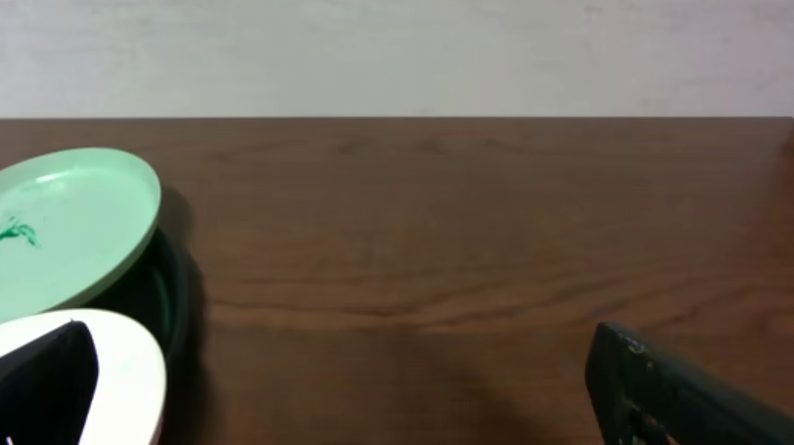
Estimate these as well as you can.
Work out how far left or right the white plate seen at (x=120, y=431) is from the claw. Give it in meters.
0.104 left

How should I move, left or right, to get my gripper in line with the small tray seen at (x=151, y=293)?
left

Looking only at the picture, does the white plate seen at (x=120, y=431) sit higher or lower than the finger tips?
lower

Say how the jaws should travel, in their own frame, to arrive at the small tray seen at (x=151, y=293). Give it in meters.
0.131 left, 0.146 down, 0.215 forward

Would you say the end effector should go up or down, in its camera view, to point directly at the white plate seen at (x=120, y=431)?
down

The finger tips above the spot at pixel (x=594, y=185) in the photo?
no

